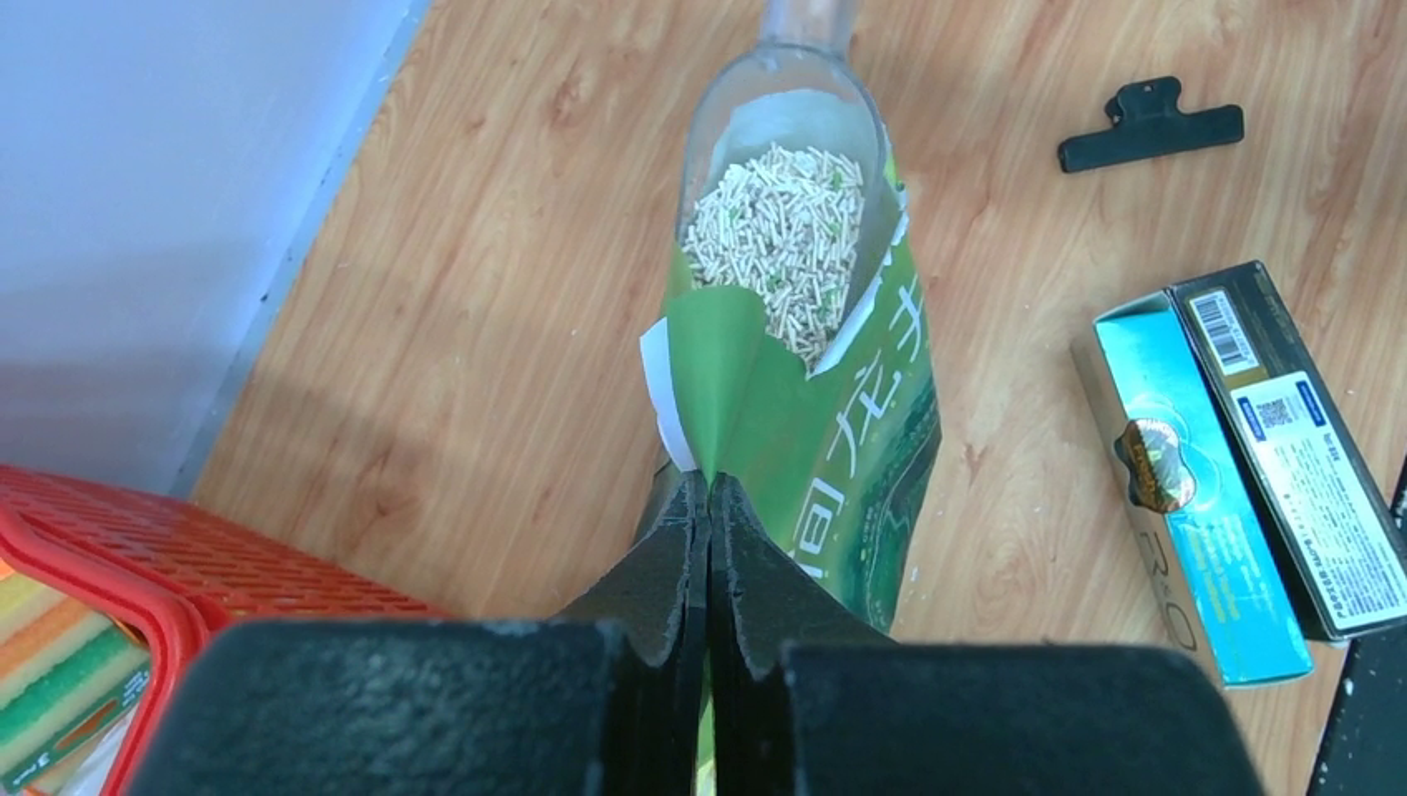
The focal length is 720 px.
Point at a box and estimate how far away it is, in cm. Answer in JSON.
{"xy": [1188, 501], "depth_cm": 34.9}
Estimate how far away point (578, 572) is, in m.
0.45
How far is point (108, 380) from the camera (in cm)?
47.6
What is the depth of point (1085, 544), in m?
0.40
